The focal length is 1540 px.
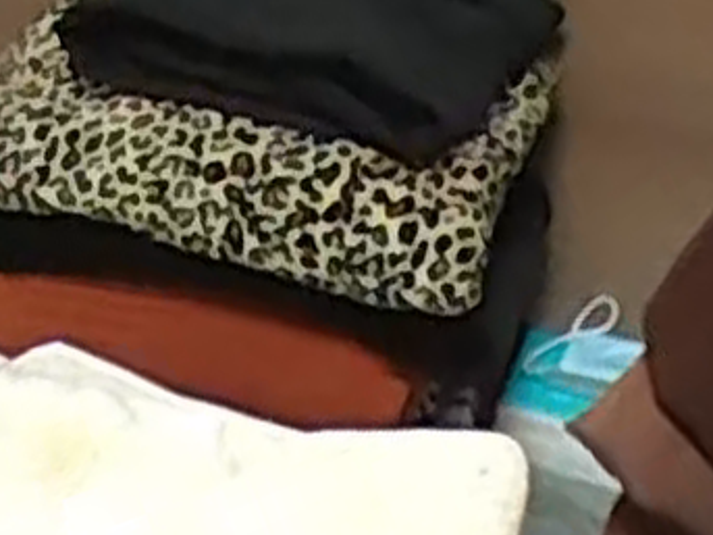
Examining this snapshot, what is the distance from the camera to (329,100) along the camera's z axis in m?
0.78

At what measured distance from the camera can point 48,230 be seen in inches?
31.88

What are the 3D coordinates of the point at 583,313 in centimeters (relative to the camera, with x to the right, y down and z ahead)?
(14.5, 2.9, 102.6)

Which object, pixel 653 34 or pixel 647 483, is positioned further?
pixel 653 34

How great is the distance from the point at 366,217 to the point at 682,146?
28.1cm

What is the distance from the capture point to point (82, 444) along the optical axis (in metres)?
0.73

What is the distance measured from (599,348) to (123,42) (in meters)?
0.39

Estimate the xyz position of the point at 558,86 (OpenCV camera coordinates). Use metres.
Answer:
(0.119, -0.108, 0.943)

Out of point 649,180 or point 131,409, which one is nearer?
point 131,409

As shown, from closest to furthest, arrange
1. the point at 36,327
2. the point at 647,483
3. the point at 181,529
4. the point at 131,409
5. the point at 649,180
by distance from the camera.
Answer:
the point at 647,483 < the point at 181,529 < the point at 131,409 < the point at 36,327 < the point at 649,180

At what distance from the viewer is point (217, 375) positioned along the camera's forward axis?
2.781ft

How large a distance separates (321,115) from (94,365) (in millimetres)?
175

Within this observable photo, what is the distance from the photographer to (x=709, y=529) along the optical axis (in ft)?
1.26

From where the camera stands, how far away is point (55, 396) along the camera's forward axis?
756mm

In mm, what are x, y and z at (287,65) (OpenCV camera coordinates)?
(-35, -102, 779)

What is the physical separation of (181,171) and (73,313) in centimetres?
12.8

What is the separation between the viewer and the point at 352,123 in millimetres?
784

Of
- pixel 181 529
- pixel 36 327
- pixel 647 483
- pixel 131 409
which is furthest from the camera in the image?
pixel 36 327

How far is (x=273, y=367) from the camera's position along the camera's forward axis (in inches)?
32.89

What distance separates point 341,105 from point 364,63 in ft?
0.11

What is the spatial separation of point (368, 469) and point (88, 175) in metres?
0.21

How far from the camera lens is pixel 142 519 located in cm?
69.1

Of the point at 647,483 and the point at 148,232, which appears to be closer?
the point at 647,483
